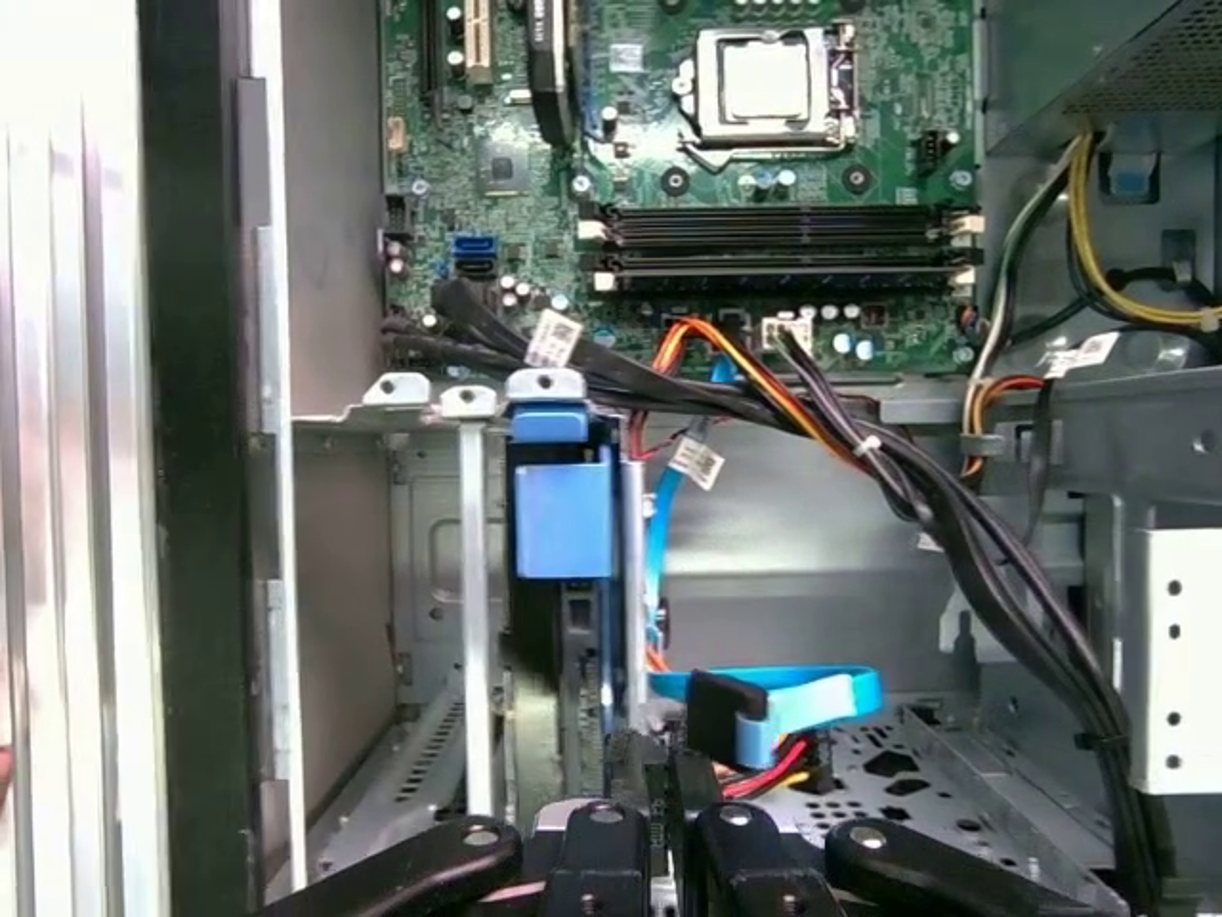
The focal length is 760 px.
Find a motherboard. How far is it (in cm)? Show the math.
Pixel: (634, 167)
Edges: (384, 187), (974, 187)
Apparent span = 974 − 384 = 590 px
Physical span ≈ 24.4 cm
Distance from the camera = focal length × physical span ÷ apparent span = 760 × 24.4 ÷ 590 = 31.4 cm
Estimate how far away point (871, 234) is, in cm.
30.6
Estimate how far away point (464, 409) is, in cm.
17.3
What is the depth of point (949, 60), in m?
0.311
